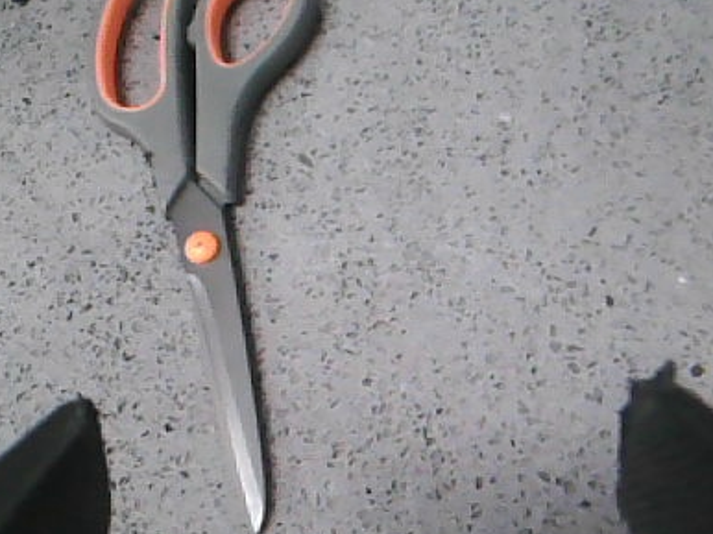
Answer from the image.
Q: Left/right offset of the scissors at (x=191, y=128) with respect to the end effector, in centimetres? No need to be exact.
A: Left 5 cm.
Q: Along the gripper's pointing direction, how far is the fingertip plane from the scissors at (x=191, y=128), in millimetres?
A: 178 mm.
